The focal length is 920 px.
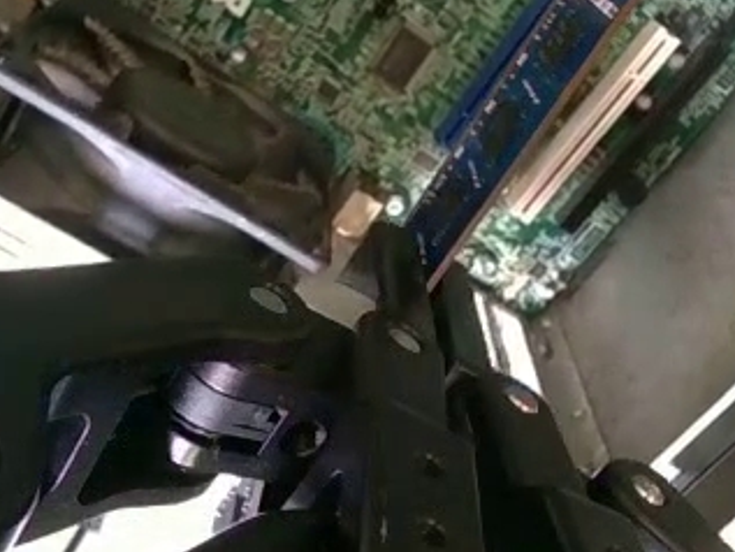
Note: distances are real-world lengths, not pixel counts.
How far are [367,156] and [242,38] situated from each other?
2.54 inches

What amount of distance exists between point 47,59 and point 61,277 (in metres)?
0.14

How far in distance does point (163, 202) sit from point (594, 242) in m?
0.21

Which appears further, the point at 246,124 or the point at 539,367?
the point at 539,367

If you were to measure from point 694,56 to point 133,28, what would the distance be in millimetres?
199

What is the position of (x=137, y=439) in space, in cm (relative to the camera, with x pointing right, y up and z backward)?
(-2.6, -1.9, -10.3)

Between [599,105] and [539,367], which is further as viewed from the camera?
[539,367]

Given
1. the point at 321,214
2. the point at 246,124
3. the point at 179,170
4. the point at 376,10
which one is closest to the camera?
the point at 179,170

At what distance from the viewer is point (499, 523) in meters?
0.10

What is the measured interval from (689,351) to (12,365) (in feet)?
0.84

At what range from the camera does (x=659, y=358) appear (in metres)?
0.31

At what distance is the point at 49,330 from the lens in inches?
3.47

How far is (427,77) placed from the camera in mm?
346

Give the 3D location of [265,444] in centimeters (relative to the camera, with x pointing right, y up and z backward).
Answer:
(-1.2, -2.0, -10.8)

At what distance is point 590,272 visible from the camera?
1.240ft

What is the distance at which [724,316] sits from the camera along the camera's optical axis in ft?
0.96

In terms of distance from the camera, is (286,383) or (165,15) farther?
(165,15)

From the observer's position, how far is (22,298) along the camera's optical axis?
0.09 meters

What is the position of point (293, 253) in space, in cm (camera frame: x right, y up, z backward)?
(-1.8, 0.5, -22.1)

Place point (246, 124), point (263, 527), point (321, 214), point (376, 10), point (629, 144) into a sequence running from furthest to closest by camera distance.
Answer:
point (629, 144)
point (376, 10)
point (246, 124)
point (321, 214)
point (263, 527)

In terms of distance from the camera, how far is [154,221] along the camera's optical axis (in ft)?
0.71

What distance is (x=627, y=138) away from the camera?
1.153 feet
